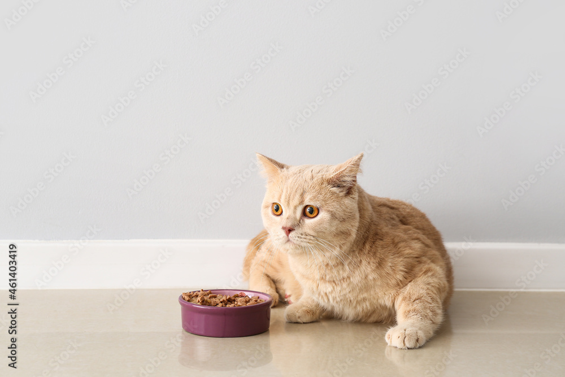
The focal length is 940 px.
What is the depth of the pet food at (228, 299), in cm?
115.2
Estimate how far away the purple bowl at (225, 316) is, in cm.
112.6
